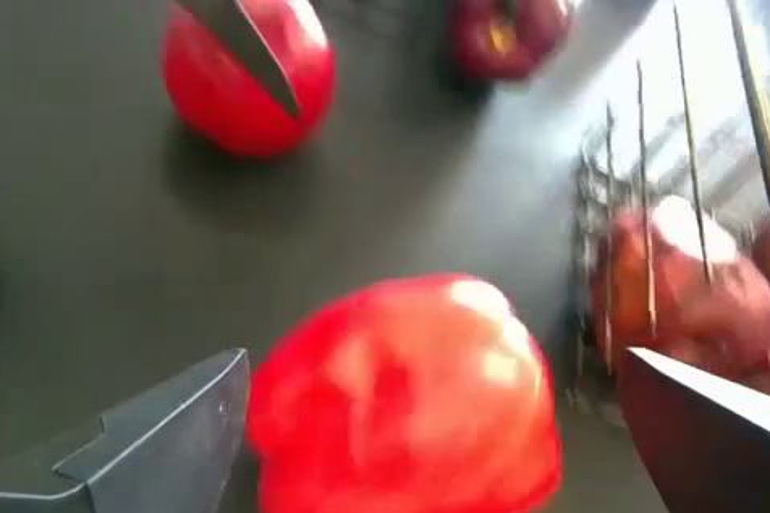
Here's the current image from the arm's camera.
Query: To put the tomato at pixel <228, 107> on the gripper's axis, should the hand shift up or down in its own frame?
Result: up
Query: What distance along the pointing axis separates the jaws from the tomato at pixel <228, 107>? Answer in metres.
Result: 0.116
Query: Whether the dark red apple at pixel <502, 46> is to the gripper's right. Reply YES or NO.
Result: YES.
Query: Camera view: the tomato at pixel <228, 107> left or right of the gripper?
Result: left
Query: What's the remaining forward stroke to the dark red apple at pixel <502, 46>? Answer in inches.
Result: 7.7
